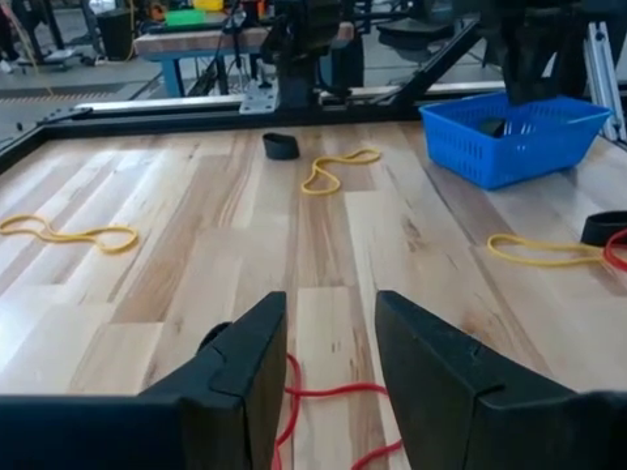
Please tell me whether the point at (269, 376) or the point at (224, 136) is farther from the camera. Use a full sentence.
Checking the point at (269, 376) against the point at (224, 136), the farther from the camera turns out to be the point at (224, 136).
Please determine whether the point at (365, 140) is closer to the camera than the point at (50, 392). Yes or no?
no
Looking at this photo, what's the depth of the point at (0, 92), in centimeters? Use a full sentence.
The point at (0, 92) sits 419.4 centimeters from the camera.
